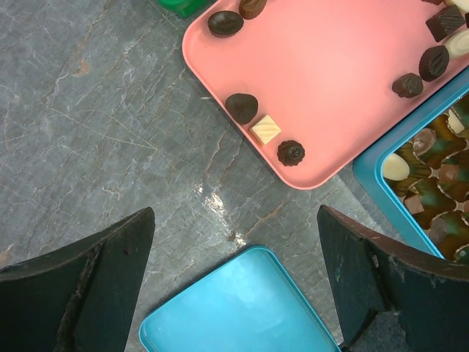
Q: Which border of the image, left or right, is nearer to the dark chocolate at (435, 59)?
A: right
Q: If you edit the photo so the dark chocolate at (435, 59) and the white square chocolate at (266, 128) trade places, would the dark chocolate at (435, 59) then be on the left or right of the white square chocolate at (266, 128)?
A: left
